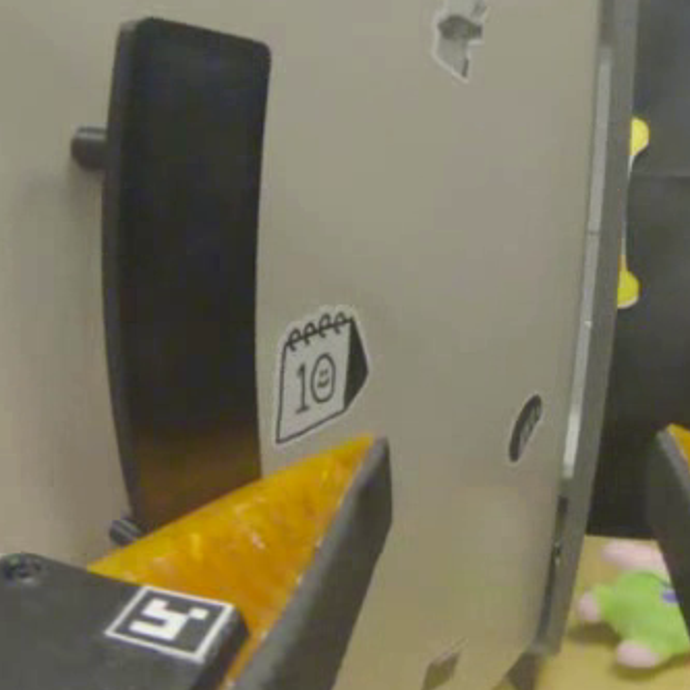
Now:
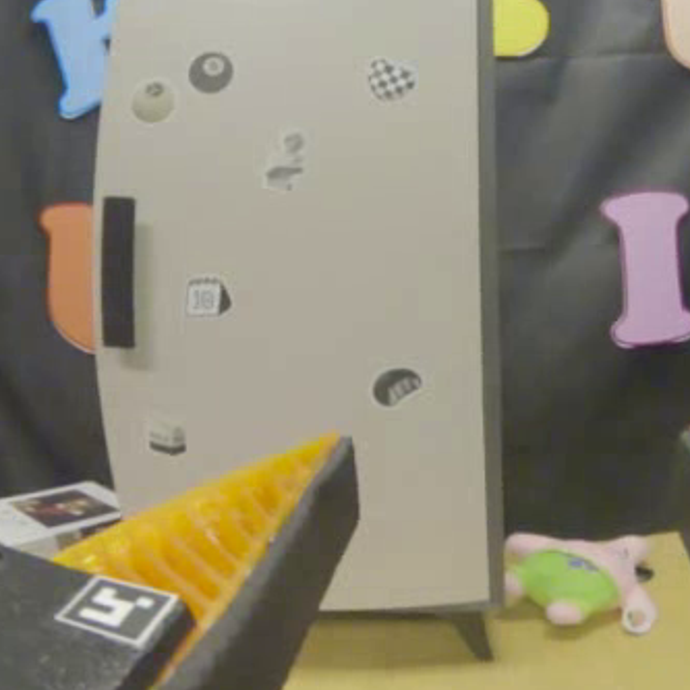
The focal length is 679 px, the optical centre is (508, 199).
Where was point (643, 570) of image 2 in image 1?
out of view
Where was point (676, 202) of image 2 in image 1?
out of view
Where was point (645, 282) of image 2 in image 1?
out of view
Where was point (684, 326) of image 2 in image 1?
out of view
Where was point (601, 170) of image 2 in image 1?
out of view
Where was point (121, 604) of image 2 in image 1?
on the gripper
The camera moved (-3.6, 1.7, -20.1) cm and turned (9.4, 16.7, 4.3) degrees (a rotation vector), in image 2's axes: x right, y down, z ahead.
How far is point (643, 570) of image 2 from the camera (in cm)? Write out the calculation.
Same point in image 1: out of view, so can't triangulate
Estimated depth ≈ 76.1 cm
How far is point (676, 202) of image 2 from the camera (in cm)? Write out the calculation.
Same point in image 1: out of view, so can't triangulate
Estimated depth ≈ 113.8 cm
